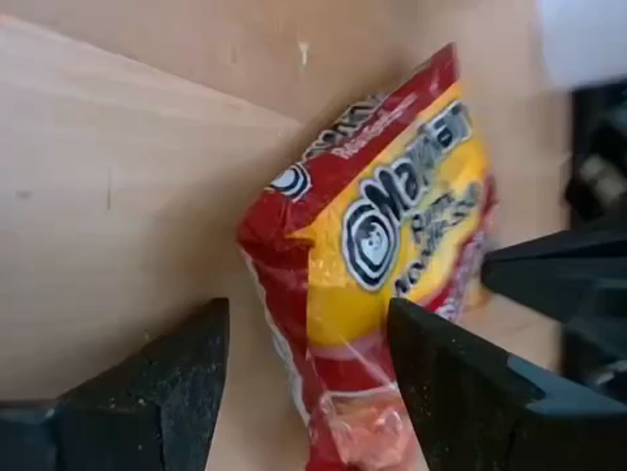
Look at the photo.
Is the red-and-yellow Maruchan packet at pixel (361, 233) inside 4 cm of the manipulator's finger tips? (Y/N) Y
